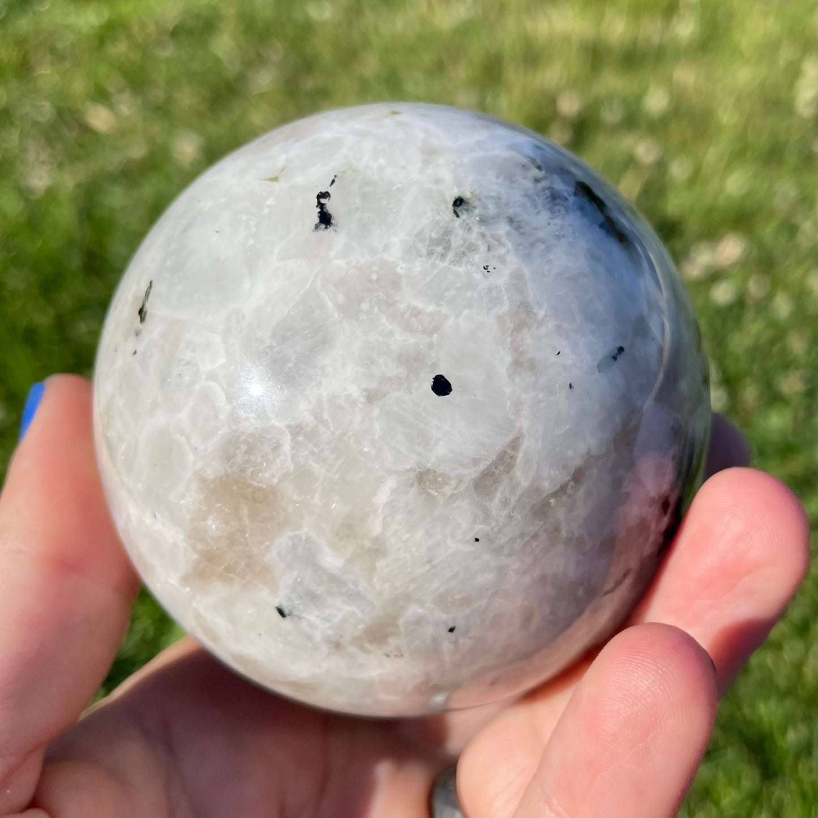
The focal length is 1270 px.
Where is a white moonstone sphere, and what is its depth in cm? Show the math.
Location: (399, 408)
Edge pixels: (163, 599), (639, 217)
Apparent size = √((639 − 163)² + (599 − 217)²) = 610 px
Actual size ≈ 8.4 cm
Distance from the camera = focal length × actual size ÷ apparent size = 1270 × 8.4 ÷ 610 = 17.5 cm
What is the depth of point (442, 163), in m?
0.18
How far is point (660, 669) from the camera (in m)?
0.17
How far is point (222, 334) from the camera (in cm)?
17.4
